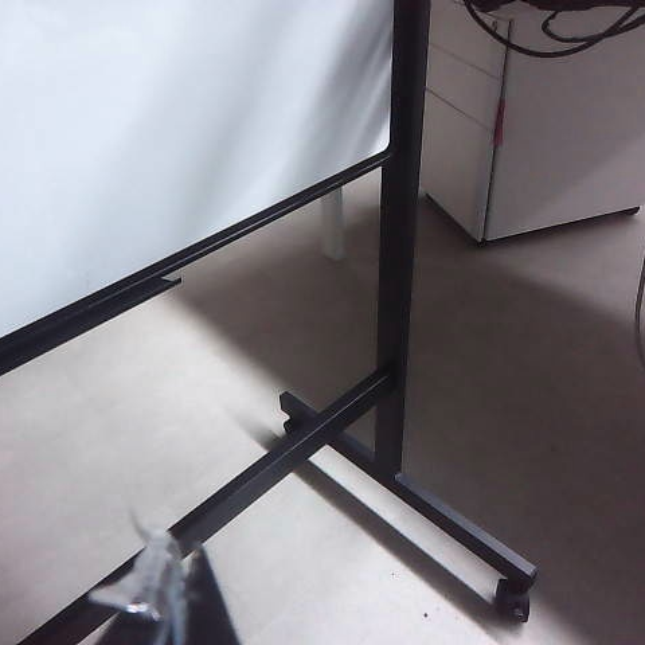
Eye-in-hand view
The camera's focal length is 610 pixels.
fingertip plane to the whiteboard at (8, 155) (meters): 0.361
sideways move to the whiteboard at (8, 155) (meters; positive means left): 0.154
